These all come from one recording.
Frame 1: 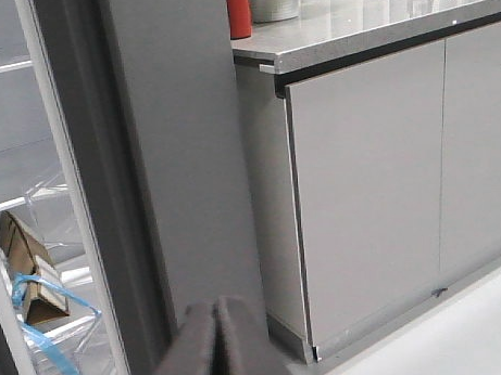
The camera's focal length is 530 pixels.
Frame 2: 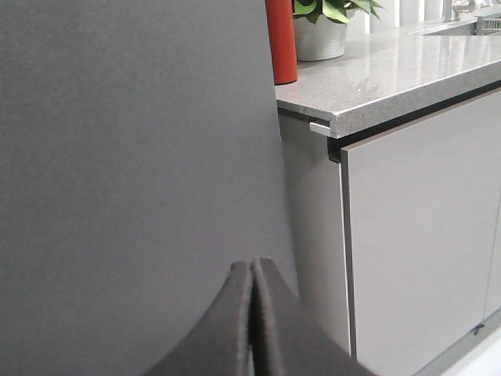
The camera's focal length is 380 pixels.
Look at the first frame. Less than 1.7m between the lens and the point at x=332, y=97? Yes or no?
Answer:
yes
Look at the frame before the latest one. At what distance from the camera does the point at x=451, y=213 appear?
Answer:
1.61m
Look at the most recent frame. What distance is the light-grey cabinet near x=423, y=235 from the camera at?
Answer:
0.85m
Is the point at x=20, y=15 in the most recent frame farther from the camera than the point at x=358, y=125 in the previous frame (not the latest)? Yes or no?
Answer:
no
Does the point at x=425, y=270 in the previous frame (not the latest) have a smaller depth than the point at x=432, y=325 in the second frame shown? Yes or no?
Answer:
no
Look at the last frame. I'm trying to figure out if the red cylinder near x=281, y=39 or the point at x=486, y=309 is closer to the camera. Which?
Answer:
the red cylinder near x=281, y=39
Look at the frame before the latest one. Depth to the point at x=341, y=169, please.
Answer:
1.29m
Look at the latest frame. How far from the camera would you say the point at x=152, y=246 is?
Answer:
0.53m
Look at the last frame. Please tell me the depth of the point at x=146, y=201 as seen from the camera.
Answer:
0.50m
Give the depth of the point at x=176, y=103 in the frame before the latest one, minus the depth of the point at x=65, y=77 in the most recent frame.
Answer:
0.46m
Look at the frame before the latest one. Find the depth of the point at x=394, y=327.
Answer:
1.49m
